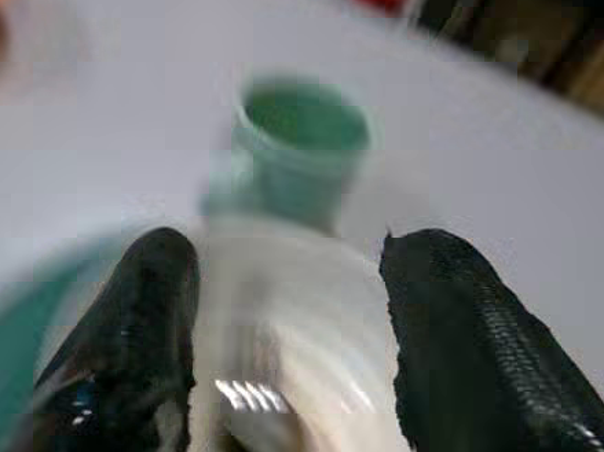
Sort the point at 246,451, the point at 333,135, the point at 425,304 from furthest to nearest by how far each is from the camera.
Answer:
the point at 333,135 → the point at 246,451 → the point at 425,304

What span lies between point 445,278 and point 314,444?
142 mm

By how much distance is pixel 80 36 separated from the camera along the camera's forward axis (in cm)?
36.0

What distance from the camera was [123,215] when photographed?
10.66 inches

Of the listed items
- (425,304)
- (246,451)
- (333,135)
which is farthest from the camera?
(333,135)

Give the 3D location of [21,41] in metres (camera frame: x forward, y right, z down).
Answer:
(0.340, -0.180, -0.118)

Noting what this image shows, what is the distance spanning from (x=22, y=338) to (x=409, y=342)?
0.528 ft

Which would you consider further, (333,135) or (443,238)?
(333,135)

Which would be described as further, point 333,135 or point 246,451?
point 333,135

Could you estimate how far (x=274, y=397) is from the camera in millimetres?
206

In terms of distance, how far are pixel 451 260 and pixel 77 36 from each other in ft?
1.155

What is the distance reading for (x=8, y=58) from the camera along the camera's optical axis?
0.329 m

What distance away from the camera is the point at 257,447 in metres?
0.192

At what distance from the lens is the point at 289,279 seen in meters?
0.228

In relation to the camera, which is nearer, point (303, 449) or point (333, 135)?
point (303, 449)

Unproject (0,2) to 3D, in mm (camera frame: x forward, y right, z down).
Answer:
(360, -205, -153)

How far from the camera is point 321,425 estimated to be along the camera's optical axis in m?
0.206

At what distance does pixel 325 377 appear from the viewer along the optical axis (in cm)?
21.8

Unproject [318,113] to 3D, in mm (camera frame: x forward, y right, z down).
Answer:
(277, 8, -56)

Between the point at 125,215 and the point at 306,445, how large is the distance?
0.141 m

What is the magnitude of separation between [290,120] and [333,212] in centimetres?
5.3

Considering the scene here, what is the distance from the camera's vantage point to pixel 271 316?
22.7 centimetres

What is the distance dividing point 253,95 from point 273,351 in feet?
0.397
